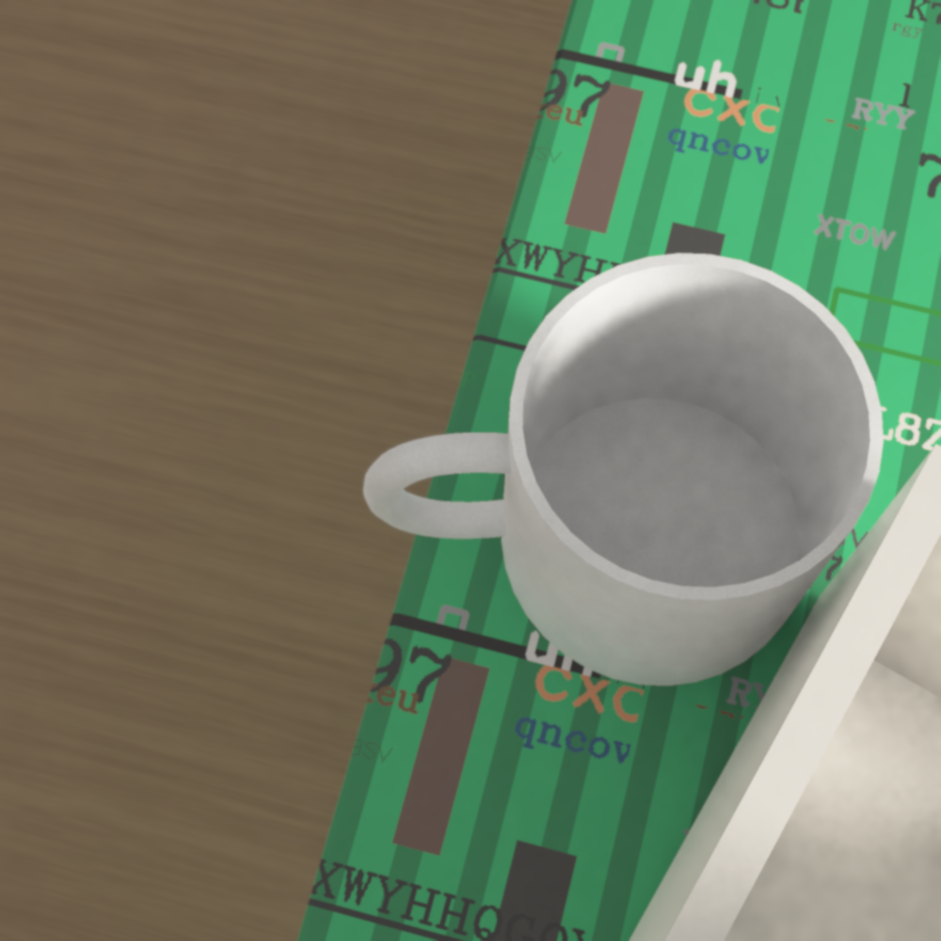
**Question:** Could you estimate how far the mug at (663, 466) is from the camera? I need it in cm. A rough figure will do. Tell me briefly.
**Answer:** About 47cm from the camera.

**Question:** Could you estimate how far the point at (677, 411) is from the camera? I need it in cm. A rough figure will do. Tell me briefly.
**Answer:** About 47cm from the camera.

**Question:** Could you estimate how far the point at (59, 400) is from the camera? I need it in cm. A rough figure will do. Tell me briefly.
**Answer:** About 120cm from the camera.

**Question:** Could you estimate how far the point at (639, 653) is from the camera? I need it in cm. A rough figure will do. Tell me briefly.
**Answer:** About 42cm from the camera.

